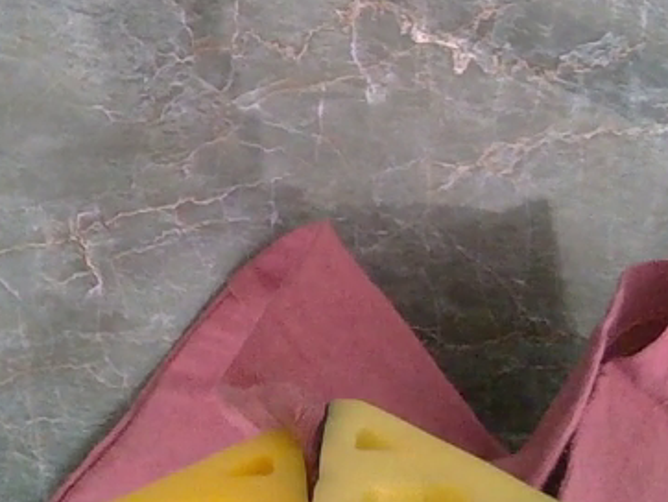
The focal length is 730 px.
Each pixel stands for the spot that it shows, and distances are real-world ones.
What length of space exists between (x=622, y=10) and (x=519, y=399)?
11.6 centimetres

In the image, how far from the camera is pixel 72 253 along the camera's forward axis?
0.182 metres

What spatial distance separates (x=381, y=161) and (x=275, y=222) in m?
0.032

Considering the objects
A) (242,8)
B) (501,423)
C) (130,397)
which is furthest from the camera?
(501,423)

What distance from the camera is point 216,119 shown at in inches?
7.10

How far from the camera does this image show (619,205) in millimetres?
214

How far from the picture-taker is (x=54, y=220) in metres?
0.178

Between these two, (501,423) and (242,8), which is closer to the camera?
(242,8)

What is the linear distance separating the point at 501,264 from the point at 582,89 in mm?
54

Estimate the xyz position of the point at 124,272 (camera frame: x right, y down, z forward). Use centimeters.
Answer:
(-5.4, 0.5, 18.6)

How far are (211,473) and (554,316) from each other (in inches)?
6.39

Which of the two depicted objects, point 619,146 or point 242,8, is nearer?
point 242,8

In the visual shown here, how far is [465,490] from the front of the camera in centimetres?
7.1

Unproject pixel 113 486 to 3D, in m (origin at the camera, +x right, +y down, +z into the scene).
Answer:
(-0.059, 0.063, 0.199)

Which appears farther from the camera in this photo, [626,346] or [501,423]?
[501,423]

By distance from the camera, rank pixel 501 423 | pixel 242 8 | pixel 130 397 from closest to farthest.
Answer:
pixel 242 8
pixel 130 397
pixel 501 423

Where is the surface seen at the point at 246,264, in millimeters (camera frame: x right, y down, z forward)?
(-23, 3, 193)

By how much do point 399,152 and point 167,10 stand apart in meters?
0.070

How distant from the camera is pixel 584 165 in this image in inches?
8.17

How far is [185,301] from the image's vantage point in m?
0.192

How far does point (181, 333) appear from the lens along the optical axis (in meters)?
0.194

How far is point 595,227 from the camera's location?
21.4cm

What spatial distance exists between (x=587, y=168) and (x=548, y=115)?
20 millimetres
